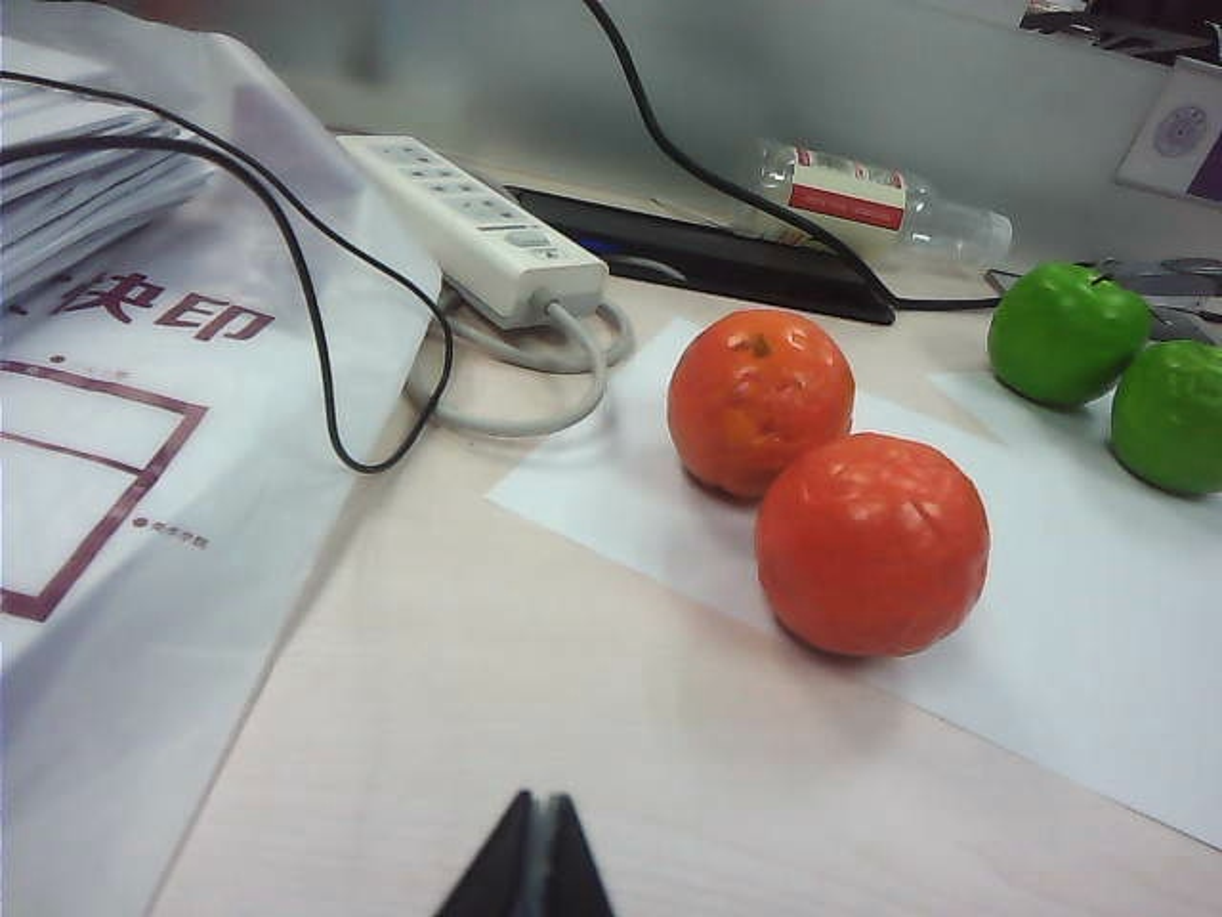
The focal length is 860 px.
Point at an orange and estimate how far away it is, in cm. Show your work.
Location: (760, 386)
Opposite edges: (679, 451), (831, 340)
Apparent size = √((831 - 679)² + (451 - 340)²) = 188 px
Physical size ≈ 7.5 cm
Depth = focal length · physical size / apparent size = 860 · 7.5 / 188 = 34.3 cm
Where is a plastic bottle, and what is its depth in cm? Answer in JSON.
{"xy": [884, 211], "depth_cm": 59.7}
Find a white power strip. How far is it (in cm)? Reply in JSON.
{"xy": [506, 258], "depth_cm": 41.2}
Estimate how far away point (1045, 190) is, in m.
0.661
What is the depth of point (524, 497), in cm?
34.0
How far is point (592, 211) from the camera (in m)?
0.595
